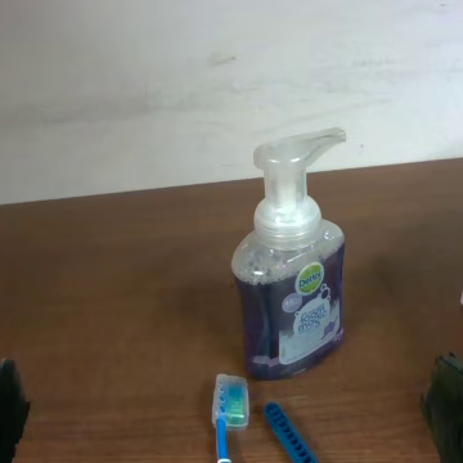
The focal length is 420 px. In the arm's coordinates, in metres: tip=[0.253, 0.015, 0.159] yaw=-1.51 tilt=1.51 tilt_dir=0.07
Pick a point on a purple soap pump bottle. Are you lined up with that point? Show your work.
Purple soap pump bottle: pixel (286, 264)
Spot straight below the gripper: below the picture
Offset right in the picture ≈ 0.027 m
Offset up in the picture ≈ 0.145 m
Picture right, in the arm's axes = (cos(yaw), sin(yaw)) = (cos(-1.51), sin(-1.51)) = (0.061, -0.998)
Picture up, in the arm's axes = (-sin(yaw), cos(yaw)) = (0.998, 0.061)
Move = offset right × picture right + offset up × picture up = 0.027 × (0.061, -0.998) + 0.145 × (0.998, 0.061) = (0.146, -0.018) m
Target = tip + move = (0.253, 0.015) + (0.146, -0.018) = (0.399, -0.003) m
Length of the move = √(0.146² + (-0.018)²) = 0.147 m
Lined up (within 0.02 m)? 0.147 ≥ 0.02, so no
